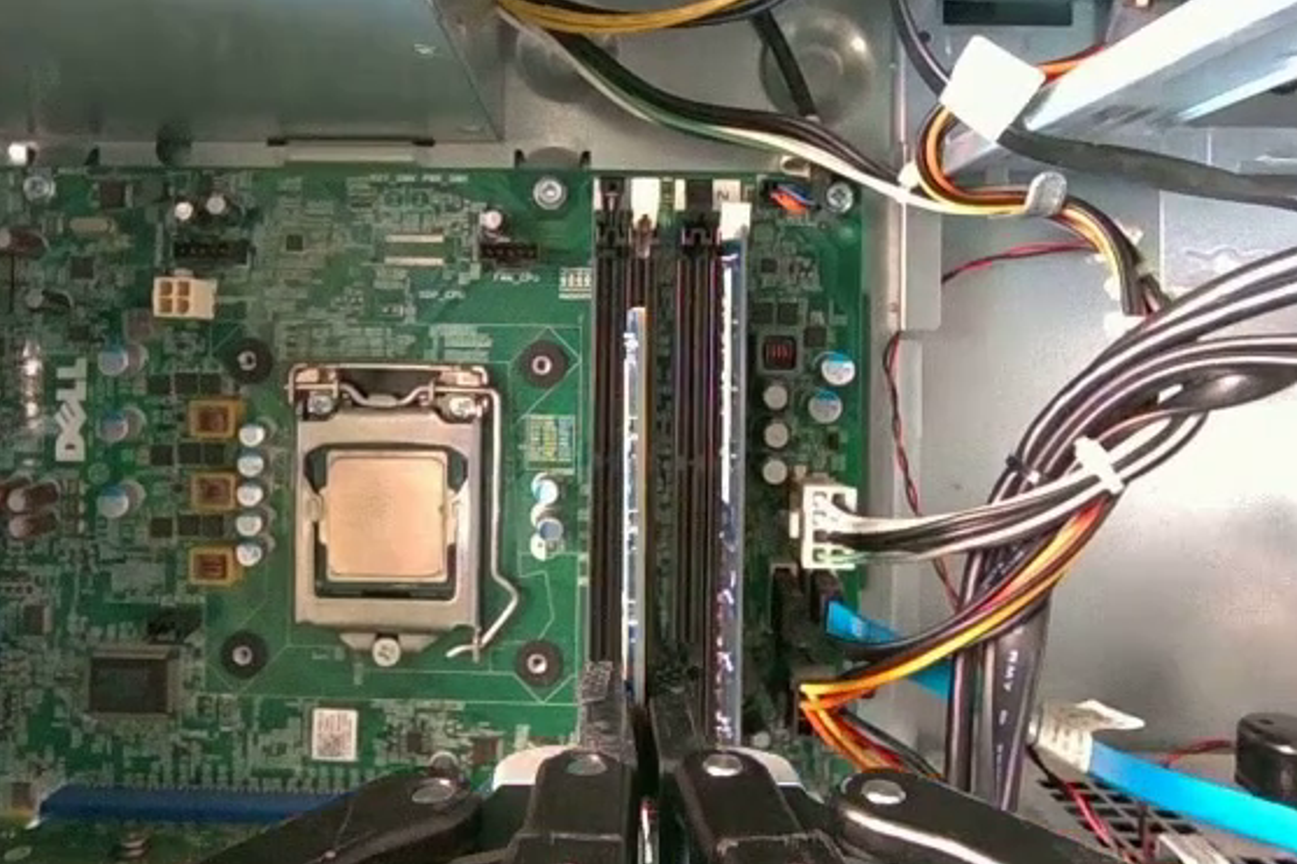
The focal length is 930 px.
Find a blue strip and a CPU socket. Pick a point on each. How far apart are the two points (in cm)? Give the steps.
Blue strip: at (1288, 827), depth ≈ 18.4 cm
CPU socket: at (399, 441), depth ≈ 23.0 cm
Offset across the image ≈ 20.1 cm
Depth offset = 23.0 − 18.4 = 4.6 cm
Distance = √(offset across the image² + depth offset²) = √(20.1² + 4.6²) = 20.6 cm
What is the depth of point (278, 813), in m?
0.23
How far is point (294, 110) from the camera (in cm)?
21.7
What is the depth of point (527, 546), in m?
0.23
